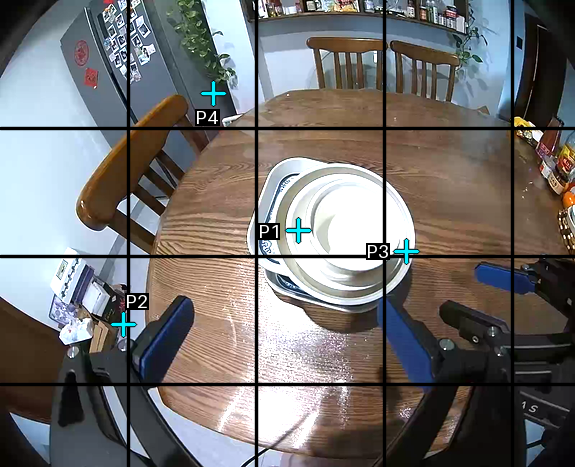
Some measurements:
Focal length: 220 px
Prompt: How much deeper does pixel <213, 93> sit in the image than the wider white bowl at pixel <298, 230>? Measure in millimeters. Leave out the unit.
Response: 912

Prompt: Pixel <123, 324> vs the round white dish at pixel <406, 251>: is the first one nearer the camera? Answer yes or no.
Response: No.

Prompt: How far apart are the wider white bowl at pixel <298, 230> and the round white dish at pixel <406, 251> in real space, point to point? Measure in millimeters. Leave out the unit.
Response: 108

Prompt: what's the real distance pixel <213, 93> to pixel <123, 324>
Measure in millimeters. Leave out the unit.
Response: 1595

